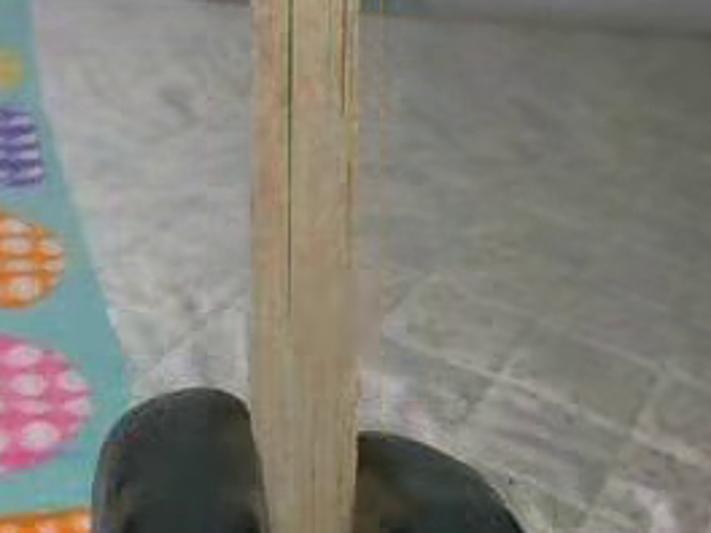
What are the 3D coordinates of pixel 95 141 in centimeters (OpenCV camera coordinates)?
(-22.6, -10.9, 95.5)

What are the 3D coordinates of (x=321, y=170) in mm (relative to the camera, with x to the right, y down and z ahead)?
(-3, -8, 90)

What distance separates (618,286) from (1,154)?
20.42 inches

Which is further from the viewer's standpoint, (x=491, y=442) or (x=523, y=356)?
(x=523, y=356)

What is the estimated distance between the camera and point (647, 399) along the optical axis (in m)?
0.803

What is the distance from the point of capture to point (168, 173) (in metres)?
0.933

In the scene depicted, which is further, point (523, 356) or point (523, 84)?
point (523, 84)

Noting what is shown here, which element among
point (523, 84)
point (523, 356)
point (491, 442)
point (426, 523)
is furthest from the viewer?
point (523, 84)

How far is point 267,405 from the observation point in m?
0.086

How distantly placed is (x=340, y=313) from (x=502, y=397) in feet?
2.272

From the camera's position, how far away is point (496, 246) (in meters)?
0.950

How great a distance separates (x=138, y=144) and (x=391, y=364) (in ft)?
1.123

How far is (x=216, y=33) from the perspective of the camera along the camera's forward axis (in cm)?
123.5

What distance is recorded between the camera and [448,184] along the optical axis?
1033 millimetres

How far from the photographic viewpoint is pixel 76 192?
0.872 m

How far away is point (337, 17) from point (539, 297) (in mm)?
815

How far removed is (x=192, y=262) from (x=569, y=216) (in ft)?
1.236

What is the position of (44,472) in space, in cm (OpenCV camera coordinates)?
(-17.7, 11.7, 60.2)

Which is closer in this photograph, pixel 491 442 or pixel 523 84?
pixel 491 442

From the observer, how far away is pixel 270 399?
0.086 meters

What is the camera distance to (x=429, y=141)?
110.9 centimetres

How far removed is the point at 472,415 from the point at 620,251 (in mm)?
312

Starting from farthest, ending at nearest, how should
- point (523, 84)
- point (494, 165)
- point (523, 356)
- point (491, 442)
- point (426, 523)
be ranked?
point (523, 84), point (494, 165), point (523, 356), point (491, 442), point (426, 523)
